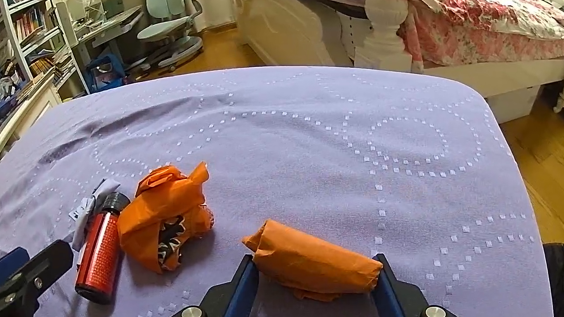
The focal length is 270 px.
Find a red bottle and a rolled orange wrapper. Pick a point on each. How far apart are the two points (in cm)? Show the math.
Red bottle: at (99, 258), depth: about 11.3 cm
Rolled orange wrapper: at (314, 263), depth: about 9.8 cm
Offset in the image plane: about 11.9 cm
Depth offset = 11.3 - 9.8 = 1.5 cm
Distance = sqrt(offset in the image plane^2 + depth offset^2) = sqrt(11.9^2 + 1.5^2) = 12.0 cm
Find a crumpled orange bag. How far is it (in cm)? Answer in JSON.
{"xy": [161, 218], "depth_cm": 11.6}
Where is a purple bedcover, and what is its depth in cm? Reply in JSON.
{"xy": [359, 152], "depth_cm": 17.2}
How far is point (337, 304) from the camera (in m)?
0.113
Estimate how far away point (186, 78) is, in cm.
27.3
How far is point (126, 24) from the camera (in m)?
1.302
